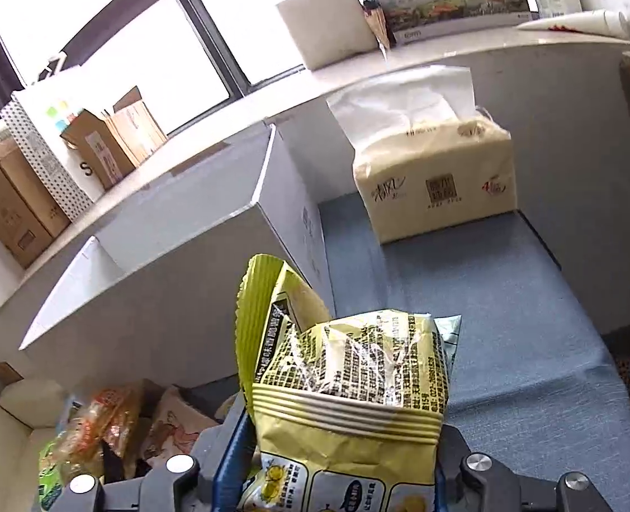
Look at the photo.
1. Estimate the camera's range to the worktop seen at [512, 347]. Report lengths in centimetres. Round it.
18 cm
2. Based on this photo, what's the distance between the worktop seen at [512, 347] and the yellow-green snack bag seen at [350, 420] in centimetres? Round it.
15 cm
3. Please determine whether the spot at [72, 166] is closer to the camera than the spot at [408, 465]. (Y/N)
N
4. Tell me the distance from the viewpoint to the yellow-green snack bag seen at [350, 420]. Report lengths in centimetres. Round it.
8 cm
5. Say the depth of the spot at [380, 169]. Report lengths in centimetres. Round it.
27 cm
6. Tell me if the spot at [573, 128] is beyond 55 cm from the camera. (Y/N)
N
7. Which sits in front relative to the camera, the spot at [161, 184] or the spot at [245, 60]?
The spot at [161, 184]
